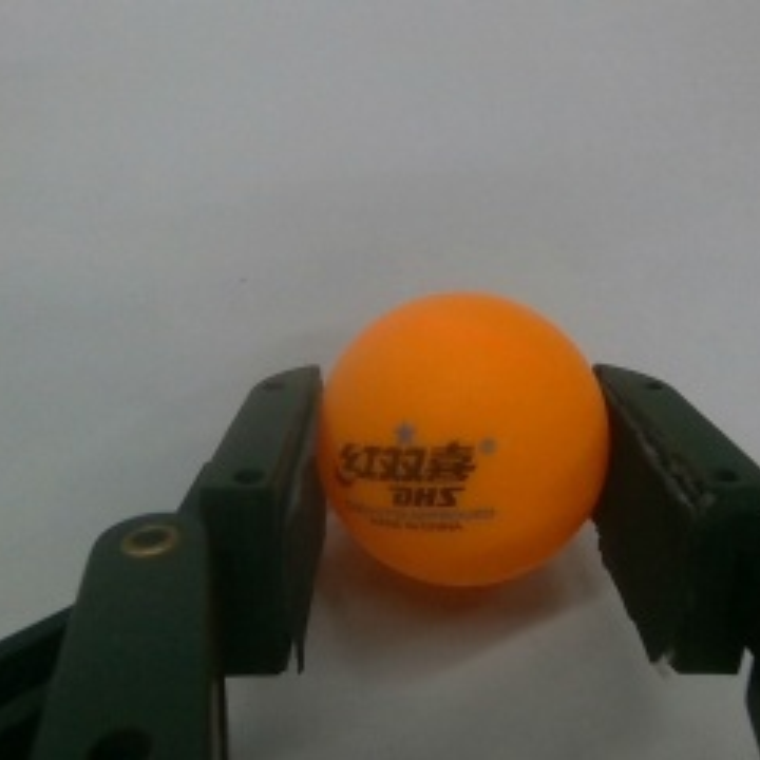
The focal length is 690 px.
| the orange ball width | 1.3 in |
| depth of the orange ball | 2.7 in |
